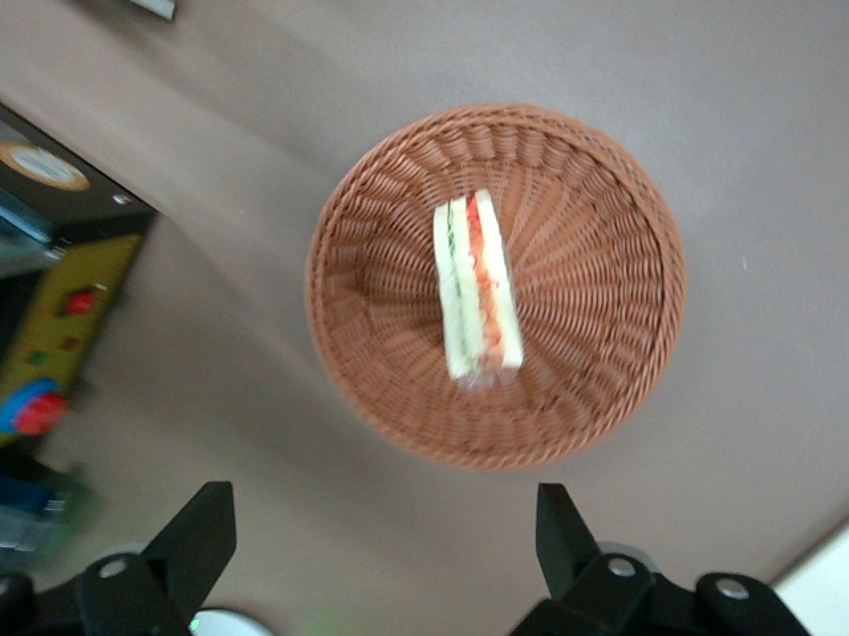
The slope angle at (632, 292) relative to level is 60°.
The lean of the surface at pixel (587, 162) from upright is 27°.
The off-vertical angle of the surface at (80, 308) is 0°.
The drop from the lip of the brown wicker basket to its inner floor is 1.5 in.
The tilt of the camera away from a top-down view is 18°.
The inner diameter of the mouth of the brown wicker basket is 10.8 in.
